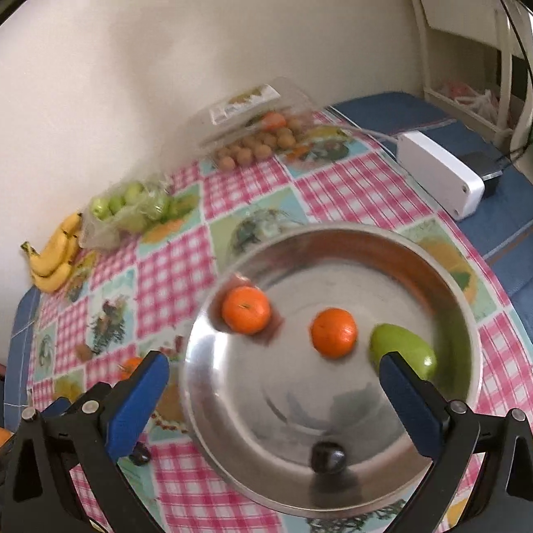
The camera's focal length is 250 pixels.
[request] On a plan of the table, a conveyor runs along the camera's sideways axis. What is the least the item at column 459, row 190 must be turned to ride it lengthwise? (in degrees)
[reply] ~70°
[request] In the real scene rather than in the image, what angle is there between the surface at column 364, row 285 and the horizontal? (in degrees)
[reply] ~11°
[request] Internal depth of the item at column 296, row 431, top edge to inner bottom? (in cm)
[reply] ~3.2 cm
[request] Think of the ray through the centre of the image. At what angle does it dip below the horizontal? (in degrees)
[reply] ~53°
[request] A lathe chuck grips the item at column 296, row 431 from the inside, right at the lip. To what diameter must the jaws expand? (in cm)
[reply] ~21.5 cm
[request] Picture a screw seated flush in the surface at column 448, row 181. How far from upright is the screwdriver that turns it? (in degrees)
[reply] ~83°
